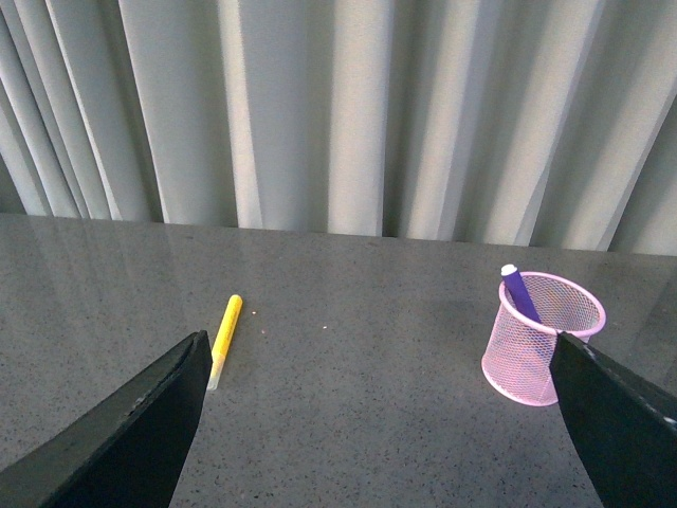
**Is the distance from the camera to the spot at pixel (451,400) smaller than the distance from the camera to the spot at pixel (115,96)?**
Yes

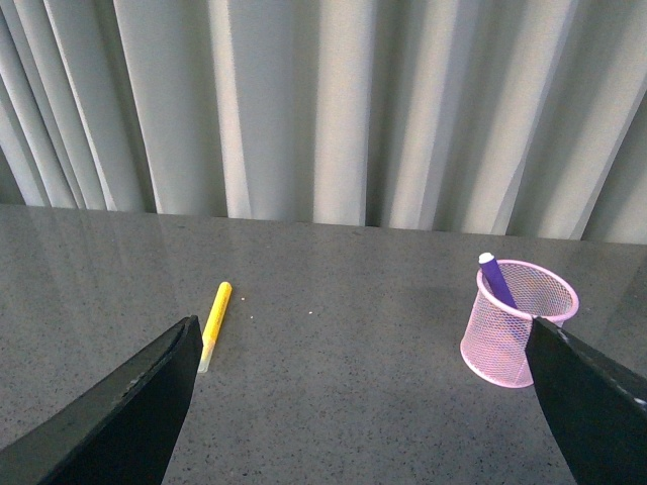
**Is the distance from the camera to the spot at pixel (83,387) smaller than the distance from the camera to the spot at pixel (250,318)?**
Yes

